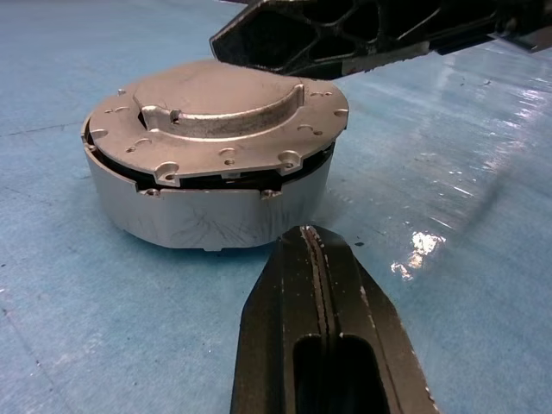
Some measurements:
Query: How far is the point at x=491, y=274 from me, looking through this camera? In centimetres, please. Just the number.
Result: 13.1
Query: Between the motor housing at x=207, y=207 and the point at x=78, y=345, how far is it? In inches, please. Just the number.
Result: 2.1
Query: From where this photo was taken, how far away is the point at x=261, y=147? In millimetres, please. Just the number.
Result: 110
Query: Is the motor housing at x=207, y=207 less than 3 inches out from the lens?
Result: No
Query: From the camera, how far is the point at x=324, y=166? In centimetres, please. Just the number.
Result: 12.2
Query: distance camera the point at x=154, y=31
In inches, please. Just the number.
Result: 14.4
